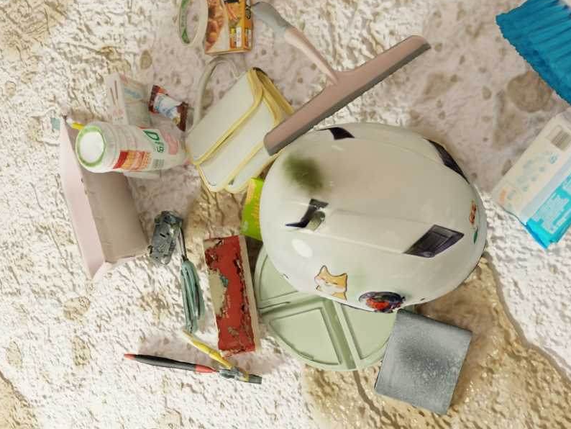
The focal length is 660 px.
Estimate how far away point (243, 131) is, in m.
0.93
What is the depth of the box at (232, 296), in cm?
93.9
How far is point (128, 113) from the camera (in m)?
1.01
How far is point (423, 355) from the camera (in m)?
0.83
